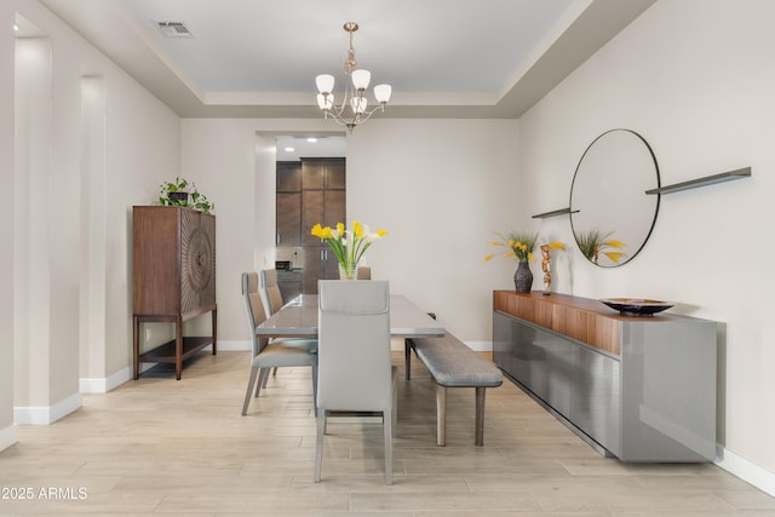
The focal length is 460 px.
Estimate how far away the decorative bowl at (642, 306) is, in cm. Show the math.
Edges: (600, 302), (673, 306)
Actual size ≈ 39.4 cm
Apparent size = √((673 − 600)² + (306 − 302)²) = 73 px
Depth = focal length × actual size ÷ apparent size = 460 × 39.4 ÷ 73 = 248.3 cm
